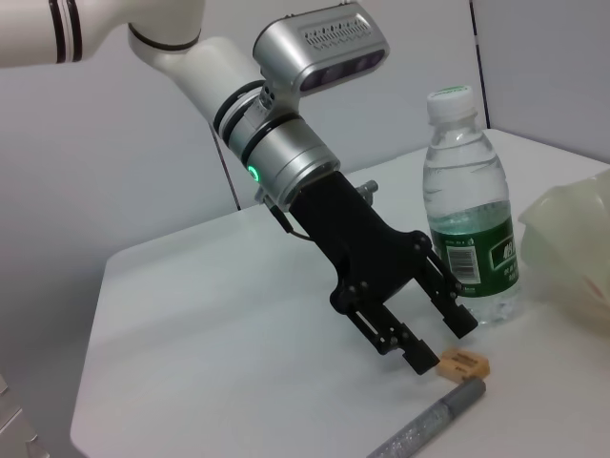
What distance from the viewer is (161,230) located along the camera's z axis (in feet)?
2.763

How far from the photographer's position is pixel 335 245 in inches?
14.52

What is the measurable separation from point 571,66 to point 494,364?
16.79 inches

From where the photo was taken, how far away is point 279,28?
0.339m

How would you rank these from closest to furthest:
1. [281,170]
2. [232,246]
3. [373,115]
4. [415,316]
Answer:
1. [281,170]
2. [415,316]
3. [232,246]
4. [373,115]

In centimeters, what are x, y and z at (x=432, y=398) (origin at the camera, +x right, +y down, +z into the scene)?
(8.1, 11.3, 39.0)

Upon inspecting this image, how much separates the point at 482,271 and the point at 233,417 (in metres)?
0.211

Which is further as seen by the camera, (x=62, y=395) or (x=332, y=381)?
(x=62, y=395)

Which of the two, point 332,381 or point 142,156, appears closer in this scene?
point 332,381

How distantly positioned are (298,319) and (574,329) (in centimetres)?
22.8

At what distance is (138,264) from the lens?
0.751 meters

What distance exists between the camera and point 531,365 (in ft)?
1.290

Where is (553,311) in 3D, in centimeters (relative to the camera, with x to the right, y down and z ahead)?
(18.3, 6.1, 44.1)

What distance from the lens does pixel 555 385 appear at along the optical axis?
1.220 feet

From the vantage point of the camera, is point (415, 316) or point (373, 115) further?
point (373, 115)

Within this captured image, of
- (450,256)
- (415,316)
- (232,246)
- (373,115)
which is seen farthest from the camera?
(373,115)

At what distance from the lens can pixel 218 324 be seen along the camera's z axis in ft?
1.824

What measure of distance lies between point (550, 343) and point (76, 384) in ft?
2.381

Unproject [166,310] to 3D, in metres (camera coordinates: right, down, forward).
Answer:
(-0.154, 0.085, 0.612)

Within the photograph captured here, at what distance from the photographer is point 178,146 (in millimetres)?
809

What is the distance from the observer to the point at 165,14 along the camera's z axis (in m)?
0.388

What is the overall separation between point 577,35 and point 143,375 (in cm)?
57.5

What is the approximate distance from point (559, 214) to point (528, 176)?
21.5 centimetres
